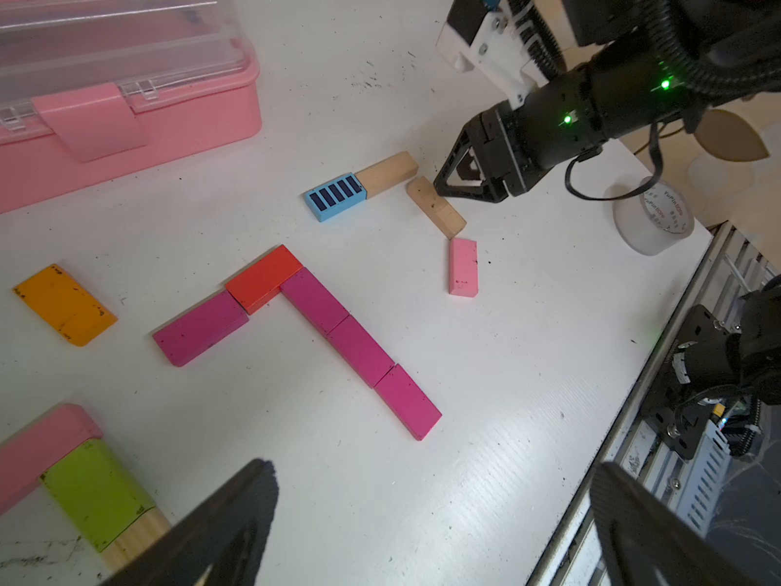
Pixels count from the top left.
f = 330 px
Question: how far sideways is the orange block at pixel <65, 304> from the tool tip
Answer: About 27.2 cm to the left.

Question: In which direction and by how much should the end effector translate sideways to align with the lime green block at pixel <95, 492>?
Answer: Should be 21.9 cm to the left.

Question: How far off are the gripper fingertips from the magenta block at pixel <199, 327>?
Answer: About 25.2 cm.

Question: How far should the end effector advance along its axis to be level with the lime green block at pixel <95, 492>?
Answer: That'd be 7.0 cm.

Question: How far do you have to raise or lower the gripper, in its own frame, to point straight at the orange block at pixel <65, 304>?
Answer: The up/down move of the end effector in its own frame that lines it up with the orange block at pixel <65, 304> is 2.8 cm down.

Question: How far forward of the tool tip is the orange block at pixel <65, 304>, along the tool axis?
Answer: About 14.8 cm, forward only.

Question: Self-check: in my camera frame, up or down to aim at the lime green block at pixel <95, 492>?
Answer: Down.

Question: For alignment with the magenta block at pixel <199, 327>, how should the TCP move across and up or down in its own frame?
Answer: Move 18.9 cm to the left and 5.4 cm down.

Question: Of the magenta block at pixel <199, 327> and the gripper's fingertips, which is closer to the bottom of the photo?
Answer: The gripper's fingertips are nearer the bottom of the photo than the magenta block at pixel <199, 327>.

